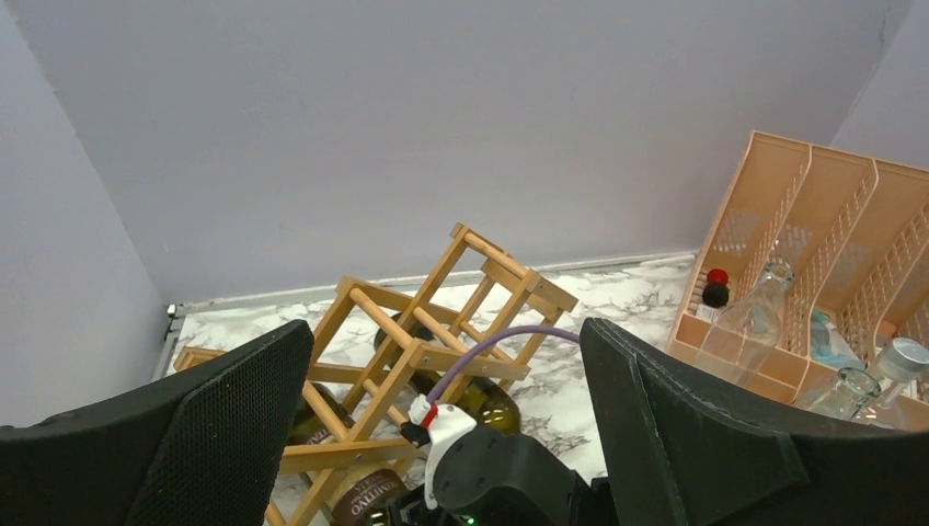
Operator: How far left/right must the TCP travel to sit in line with the wine bottle near (373, 482)?
Robot: Left 0.083 m.
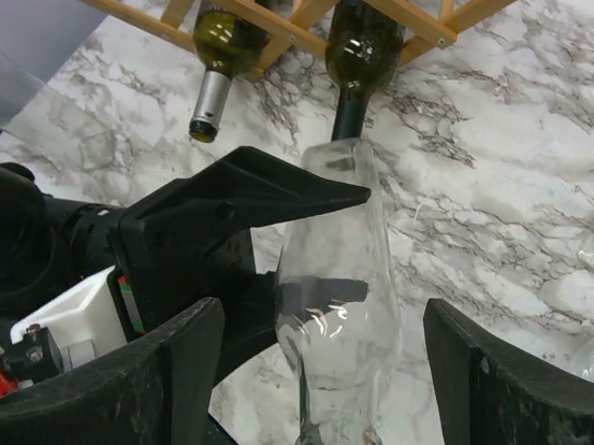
Operator: How far left/right must the TCP travel to sit in line with the wine bottle near (366, 32)?
Robot: Right 0.029 m.
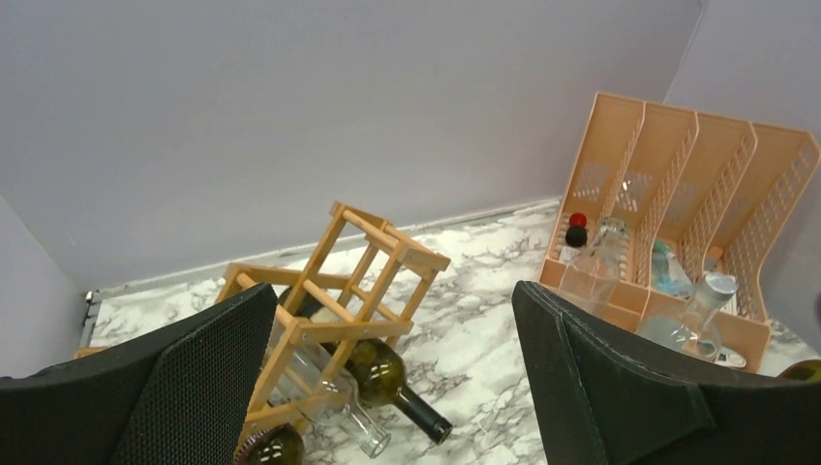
Operator: How far left/right must the TCP travel to sit in line with the wine bottle near (375, 363)?
Robot: Left 0.041 m.
